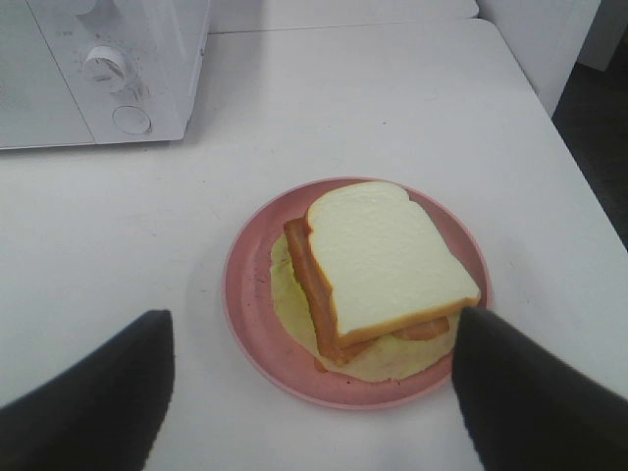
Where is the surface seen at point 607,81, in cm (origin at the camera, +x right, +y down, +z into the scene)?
(106.9, -49.1, 180.1)

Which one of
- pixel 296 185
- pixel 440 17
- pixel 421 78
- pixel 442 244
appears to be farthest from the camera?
pixel 440 17

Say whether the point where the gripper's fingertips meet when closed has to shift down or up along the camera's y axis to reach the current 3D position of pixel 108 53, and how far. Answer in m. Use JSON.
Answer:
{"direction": "up", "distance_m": 0.173}

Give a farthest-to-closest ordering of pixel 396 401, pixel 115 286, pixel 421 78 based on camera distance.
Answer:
1. pixel 421 78
2. pixel 115 286
3. pixel 396 401

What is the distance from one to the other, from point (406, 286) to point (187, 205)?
0.237m

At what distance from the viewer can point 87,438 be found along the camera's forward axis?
0.251 feet

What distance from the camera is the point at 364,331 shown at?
32.9cm

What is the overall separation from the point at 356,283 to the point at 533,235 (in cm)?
19.3

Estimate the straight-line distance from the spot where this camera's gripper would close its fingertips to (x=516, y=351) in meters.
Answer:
0.047

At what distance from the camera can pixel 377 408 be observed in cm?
33.0

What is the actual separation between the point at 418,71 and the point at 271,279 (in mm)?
363

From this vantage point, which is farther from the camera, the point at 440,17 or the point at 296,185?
the point at 440,17

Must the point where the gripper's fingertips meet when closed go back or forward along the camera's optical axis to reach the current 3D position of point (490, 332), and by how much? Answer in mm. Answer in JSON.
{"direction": "back", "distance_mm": 18}

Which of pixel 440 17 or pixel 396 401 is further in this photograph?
pixel 440 17

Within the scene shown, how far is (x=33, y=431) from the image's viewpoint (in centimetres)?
6.8

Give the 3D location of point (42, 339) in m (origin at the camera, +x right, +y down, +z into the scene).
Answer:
(-0.214, 0.097, 0.391)

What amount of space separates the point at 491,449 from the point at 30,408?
86mm

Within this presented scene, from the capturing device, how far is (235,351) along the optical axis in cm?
37.8

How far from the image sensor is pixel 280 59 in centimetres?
64.4

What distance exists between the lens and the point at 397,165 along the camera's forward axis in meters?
0.509

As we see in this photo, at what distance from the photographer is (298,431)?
0.338m

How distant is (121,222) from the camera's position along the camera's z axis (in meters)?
0.468

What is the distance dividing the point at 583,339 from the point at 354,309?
0.184 metres

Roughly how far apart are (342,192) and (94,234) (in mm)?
236

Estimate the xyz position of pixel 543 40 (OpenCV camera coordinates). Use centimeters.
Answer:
(26.6, -20.4, 57.4)

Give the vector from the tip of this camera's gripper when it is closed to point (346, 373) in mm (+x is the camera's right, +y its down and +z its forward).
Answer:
(23, 81, 231)

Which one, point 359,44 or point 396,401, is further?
point 359,44
